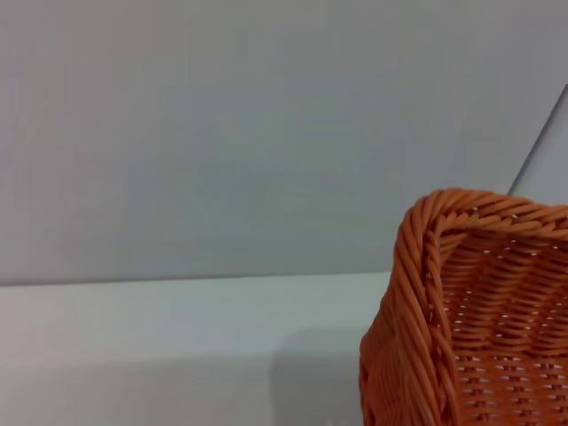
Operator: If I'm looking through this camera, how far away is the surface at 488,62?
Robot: Looks like 13 inches.
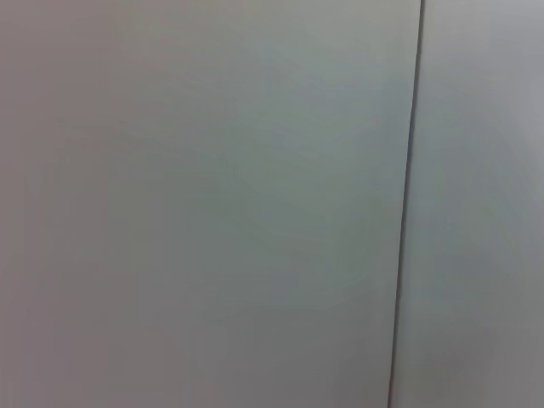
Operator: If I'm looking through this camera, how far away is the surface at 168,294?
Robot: Looks like 14 inches.
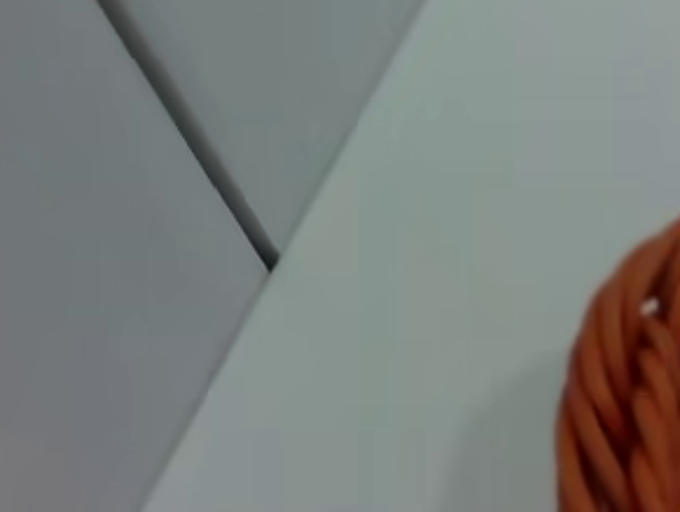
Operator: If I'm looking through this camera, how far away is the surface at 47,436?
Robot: Looks like 12 inches.
